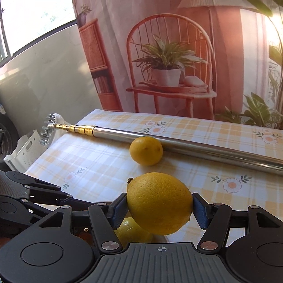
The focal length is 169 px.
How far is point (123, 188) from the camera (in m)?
0.29
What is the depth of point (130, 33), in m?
0.59
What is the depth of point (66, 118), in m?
1.20
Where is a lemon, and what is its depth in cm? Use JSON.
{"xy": [158, 202], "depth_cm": 11.4}
